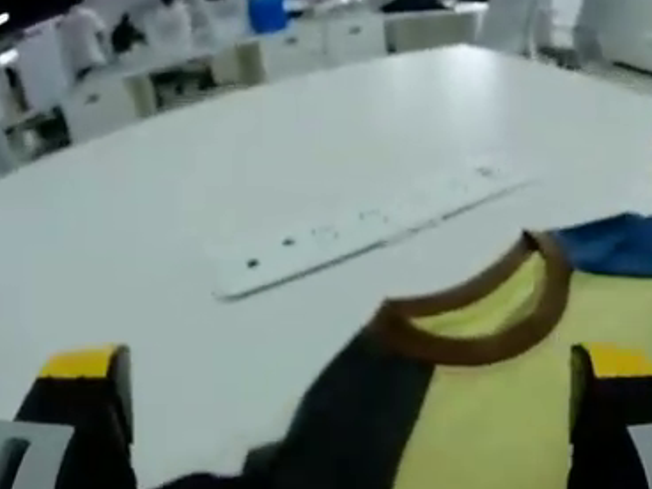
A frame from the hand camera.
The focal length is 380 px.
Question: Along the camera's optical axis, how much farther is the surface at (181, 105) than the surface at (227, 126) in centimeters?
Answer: 310 centimetres

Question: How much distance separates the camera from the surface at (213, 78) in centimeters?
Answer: 409 centimetres

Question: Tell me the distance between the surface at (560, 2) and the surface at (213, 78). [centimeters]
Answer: 415 centimetres

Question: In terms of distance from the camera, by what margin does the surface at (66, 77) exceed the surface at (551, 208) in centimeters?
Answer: 129 centimetres

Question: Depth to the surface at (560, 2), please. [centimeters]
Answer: 283 centimetres

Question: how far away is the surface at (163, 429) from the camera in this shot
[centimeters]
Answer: 18 centimetres

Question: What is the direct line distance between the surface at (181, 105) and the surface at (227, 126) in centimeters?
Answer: 363 centimetres

